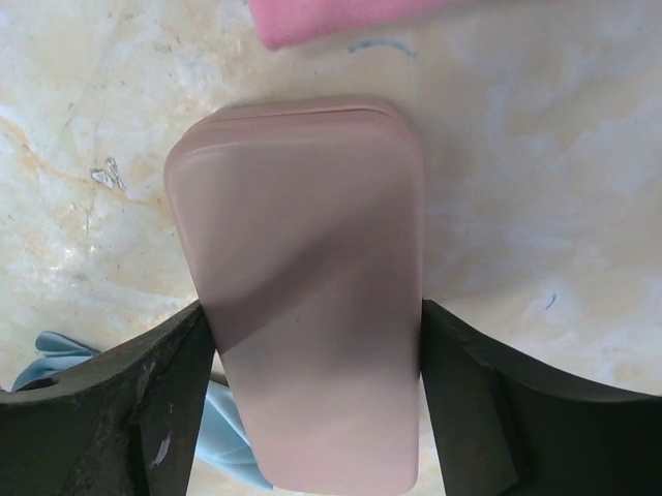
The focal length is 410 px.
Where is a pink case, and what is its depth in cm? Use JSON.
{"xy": [295, 198], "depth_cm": 10.5}
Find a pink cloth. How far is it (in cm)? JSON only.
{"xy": [286, 23], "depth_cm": 9.5}
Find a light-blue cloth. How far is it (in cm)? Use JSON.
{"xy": [223, 446], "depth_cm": 19.9}
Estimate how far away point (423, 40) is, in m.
0.108
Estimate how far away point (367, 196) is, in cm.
10.3
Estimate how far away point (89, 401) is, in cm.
5.9
